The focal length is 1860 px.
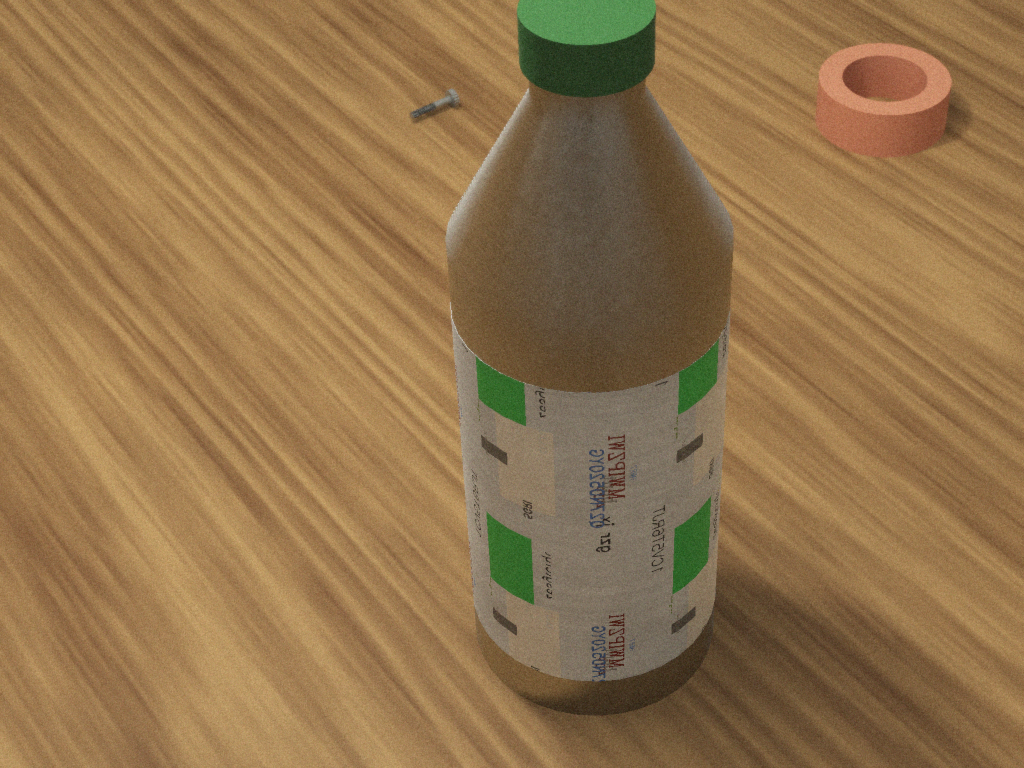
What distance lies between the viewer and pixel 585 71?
0.394 meters

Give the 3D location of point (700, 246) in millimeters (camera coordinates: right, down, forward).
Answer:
(43, -31, 423)

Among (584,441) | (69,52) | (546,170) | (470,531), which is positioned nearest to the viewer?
(546,170)

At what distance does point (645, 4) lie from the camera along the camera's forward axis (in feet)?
1.314

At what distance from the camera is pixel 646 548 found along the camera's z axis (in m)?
0.469

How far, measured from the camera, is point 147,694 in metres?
0.522

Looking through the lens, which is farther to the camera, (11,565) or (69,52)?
(69,52)

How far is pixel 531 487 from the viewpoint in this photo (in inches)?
17.95

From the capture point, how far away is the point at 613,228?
0.411 metres

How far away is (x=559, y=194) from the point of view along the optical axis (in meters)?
0.410

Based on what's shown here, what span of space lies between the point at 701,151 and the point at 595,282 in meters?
0.304

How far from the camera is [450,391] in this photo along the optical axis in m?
0.611

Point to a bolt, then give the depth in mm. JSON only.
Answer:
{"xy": [448, 99], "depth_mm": 730}

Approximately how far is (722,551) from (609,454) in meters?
0.122

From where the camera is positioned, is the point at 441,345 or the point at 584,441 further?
the point at 441,345

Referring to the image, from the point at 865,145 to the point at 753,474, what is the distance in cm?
17.7

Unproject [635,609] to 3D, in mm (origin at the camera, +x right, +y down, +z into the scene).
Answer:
(32, 59, 483)

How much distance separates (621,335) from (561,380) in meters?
0.019
